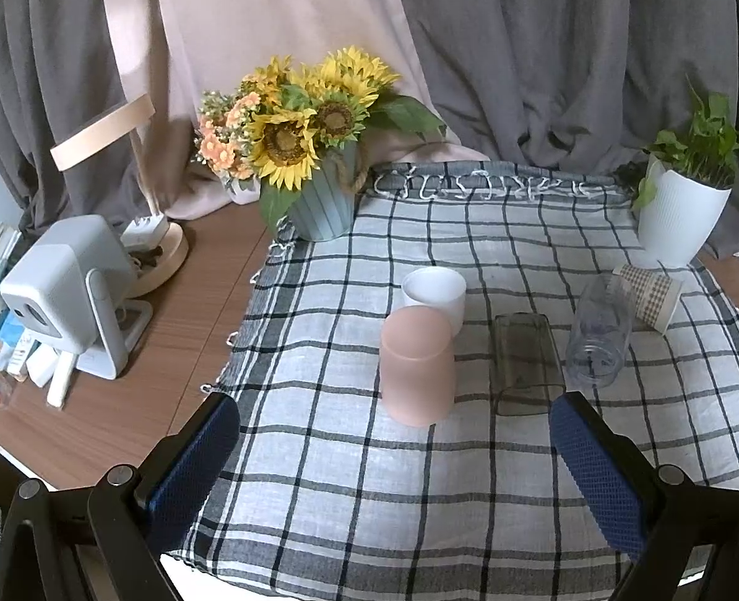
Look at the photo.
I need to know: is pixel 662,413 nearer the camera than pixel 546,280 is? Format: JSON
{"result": true}
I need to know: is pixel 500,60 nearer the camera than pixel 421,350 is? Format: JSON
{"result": false}
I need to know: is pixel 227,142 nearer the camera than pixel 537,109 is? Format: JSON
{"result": true}
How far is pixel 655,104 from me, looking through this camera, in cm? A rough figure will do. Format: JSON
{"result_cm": 43}
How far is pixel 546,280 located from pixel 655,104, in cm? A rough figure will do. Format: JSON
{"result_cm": 38}
